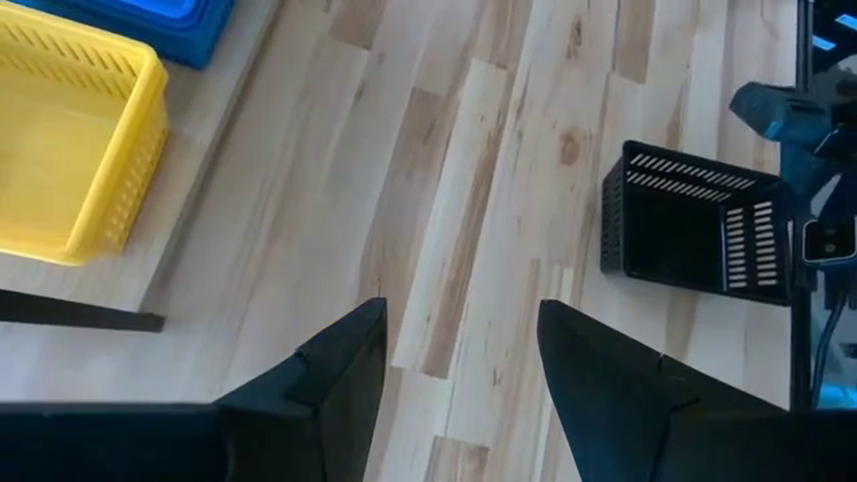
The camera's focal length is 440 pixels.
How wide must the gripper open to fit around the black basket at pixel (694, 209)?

15.8 cm.

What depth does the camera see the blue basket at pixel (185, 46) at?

25.8 cm.

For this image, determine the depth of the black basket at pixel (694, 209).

41.9 cm.

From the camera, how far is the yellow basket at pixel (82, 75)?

24.2 cm.

